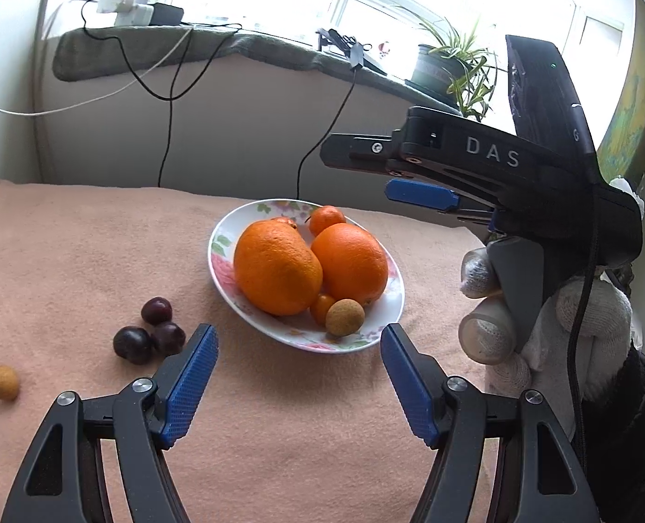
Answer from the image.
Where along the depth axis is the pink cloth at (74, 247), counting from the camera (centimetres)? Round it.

19 centimetres

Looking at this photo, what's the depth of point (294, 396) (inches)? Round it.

7 inches

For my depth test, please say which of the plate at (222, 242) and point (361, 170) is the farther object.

The plate at (222, 242)

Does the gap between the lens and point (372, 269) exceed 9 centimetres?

Yes

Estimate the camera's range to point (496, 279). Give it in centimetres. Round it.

13 centimetres

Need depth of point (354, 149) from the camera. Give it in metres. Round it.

0.13 metres

